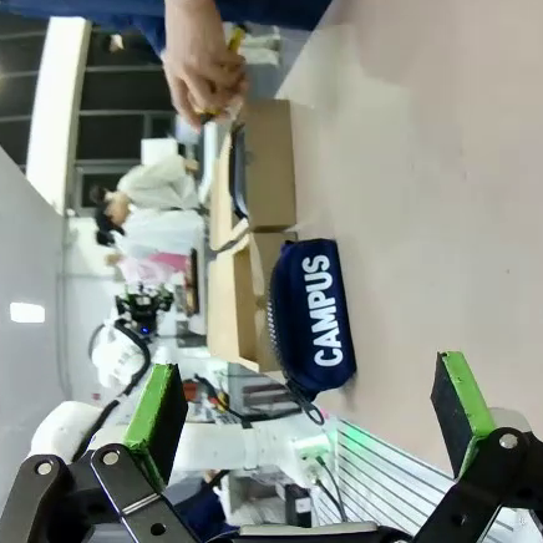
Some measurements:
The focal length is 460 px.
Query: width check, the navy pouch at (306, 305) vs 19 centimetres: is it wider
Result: No.
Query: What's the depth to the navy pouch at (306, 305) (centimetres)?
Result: About 60 centimetres.
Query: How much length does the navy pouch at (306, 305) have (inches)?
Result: About 8 inches.
